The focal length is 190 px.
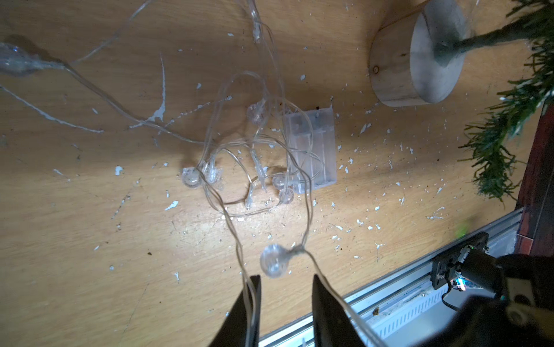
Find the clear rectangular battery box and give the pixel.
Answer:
[316, 150]

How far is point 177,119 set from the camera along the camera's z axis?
15.8cm

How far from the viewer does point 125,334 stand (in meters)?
0.177

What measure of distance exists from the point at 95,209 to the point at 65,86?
8.1 cm

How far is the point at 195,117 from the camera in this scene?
0.536 ft

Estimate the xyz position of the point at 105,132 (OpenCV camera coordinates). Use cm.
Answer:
(-13.0, -3.0, 14.1)

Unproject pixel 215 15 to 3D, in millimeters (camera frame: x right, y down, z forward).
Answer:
(-54, -120, 154)

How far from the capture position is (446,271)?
40.9 centimetres

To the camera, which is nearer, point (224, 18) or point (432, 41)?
point (224, 18)

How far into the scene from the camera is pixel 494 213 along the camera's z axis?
487 millimetres

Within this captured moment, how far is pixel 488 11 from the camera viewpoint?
0.991 feet

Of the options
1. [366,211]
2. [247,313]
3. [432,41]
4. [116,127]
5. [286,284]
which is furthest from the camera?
[366,211]

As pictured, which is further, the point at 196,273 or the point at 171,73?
the point at 196,273

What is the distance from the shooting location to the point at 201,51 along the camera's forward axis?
0.156 meters

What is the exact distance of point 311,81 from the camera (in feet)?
0.660

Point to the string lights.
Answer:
(254, 156)

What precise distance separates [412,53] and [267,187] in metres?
0.187

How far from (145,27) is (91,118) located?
0.234 feet

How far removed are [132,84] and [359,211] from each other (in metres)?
0.277
